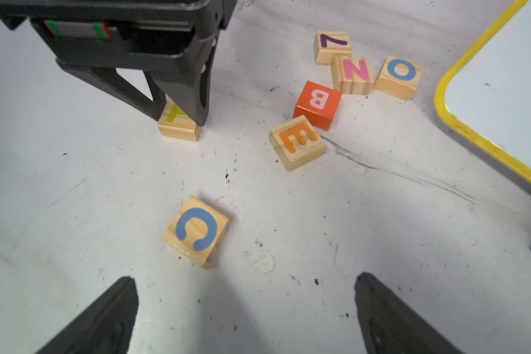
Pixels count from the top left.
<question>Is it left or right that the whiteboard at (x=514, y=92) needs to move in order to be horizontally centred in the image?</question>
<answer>Left</answer>
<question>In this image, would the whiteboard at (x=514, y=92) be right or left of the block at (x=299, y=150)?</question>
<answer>Right</answer>
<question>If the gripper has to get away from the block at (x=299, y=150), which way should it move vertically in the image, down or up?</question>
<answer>Down</answer>
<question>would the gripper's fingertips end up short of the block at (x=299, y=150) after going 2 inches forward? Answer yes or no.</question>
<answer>Yes</answer>
